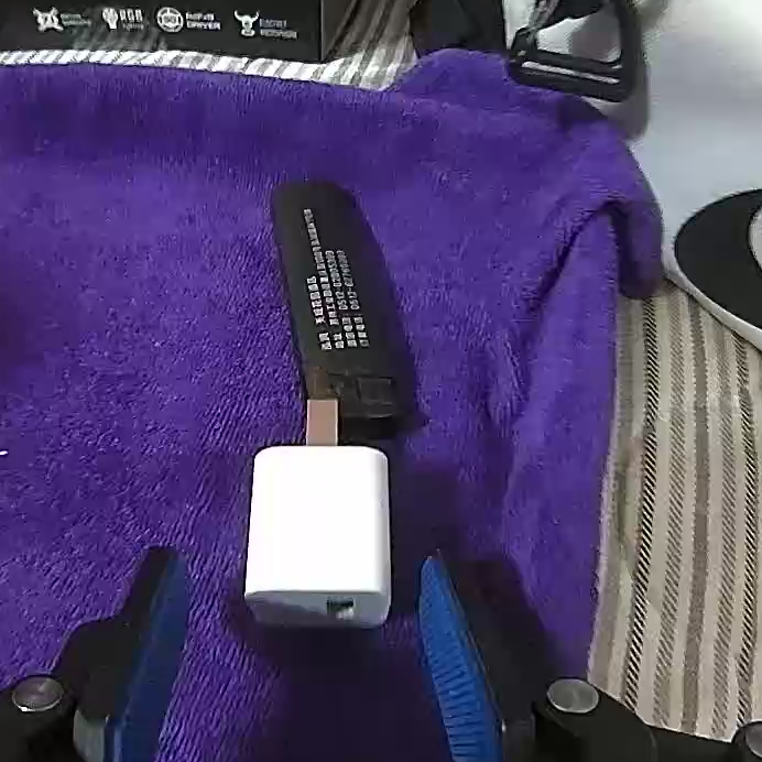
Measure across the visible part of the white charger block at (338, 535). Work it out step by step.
Physical size ≈ 2.5 cm
Edge pixels: (248, 534), (390, 537)
Size in the image = √((390 − 248)² + (537 − 534)²) = 142 px
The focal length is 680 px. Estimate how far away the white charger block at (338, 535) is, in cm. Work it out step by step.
Depth = focal length × physical size / size in the image = 680 × 2.5 / 142 = 12.0 cm
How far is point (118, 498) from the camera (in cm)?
15.1
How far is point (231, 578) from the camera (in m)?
0.140
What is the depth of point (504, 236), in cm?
17.0
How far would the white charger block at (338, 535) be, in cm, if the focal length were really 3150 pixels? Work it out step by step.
Depth = focal length × physical size / size in the image = 3150 × 2.5 / 142 = 55.5 cm
